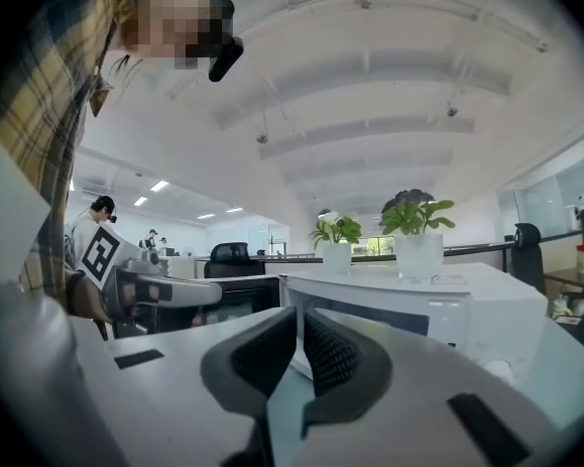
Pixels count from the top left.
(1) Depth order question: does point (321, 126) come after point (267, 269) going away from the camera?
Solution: yes
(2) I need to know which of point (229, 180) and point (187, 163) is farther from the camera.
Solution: Between point (229, 180) and point (187, 163), the one lying at greater depth is point (229, 180).
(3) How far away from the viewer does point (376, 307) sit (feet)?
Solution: Judging by eye, point (376, 307) is 0.6 feet from the camera.
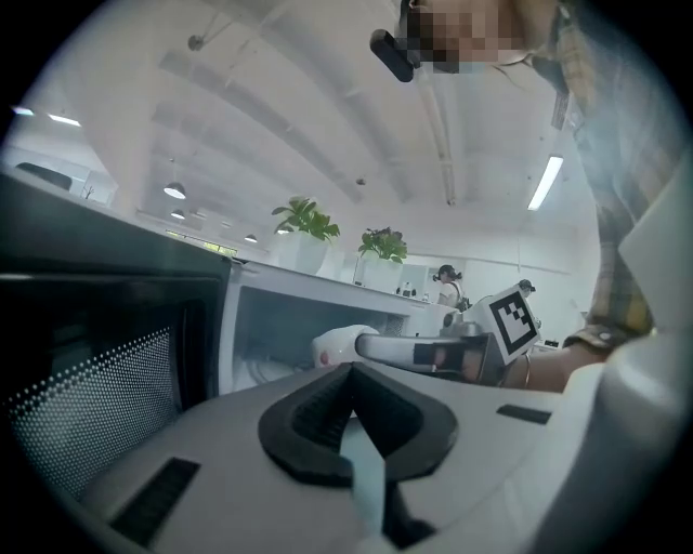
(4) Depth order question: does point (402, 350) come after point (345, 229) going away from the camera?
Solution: no
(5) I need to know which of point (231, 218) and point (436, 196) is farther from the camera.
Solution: Between point (231, 218) and point (436, 196), the one lying at greater depth is point (231, 218).
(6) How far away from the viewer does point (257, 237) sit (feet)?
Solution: Judging by eye, point (257, 237) is 17.2 feet from the camera.
